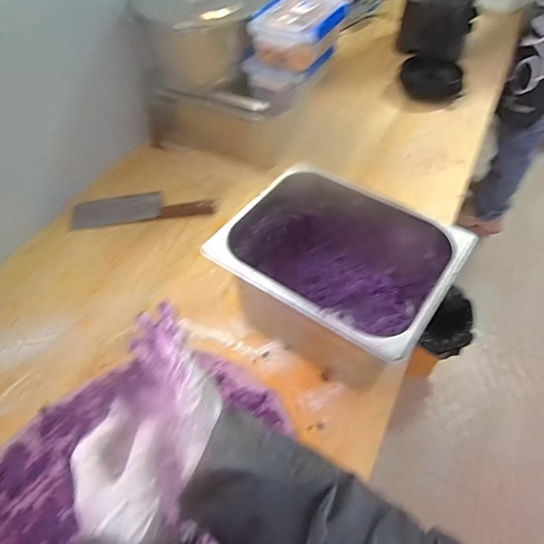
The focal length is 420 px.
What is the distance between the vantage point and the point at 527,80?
1.448 metres

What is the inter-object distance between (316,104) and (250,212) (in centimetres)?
63.6

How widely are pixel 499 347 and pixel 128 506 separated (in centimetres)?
150.7

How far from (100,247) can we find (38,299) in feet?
0.495

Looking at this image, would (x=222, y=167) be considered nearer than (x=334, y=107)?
Yes

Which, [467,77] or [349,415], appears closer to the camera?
[349,415]

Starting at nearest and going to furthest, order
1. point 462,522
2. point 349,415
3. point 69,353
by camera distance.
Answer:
point 349,415 → point 69,353 → point 462,522

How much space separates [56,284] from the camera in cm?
78.5

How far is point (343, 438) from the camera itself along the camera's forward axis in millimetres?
621

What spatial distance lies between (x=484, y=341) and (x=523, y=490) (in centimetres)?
47.7

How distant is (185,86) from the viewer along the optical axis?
3.226ft

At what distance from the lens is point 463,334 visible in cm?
130.4

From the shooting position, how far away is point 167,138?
107.3 centimetres

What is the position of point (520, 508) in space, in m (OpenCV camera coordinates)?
(0.736, 0.702, 1.259)

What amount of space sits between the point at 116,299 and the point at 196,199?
278 millimetres

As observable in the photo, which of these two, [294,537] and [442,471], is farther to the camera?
[442,471]

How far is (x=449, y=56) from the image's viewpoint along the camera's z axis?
4.521 feet

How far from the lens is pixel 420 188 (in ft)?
3.276

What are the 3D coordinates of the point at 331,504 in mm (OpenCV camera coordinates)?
(45, 177, 323)

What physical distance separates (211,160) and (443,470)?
3.699 ft

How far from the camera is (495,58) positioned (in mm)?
1281

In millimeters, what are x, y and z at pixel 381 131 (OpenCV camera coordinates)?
(278, -357, 1080)

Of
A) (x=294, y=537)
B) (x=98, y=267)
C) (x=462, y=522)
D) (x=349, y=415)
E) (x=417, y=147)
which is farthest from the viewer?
(x=462, y=522)
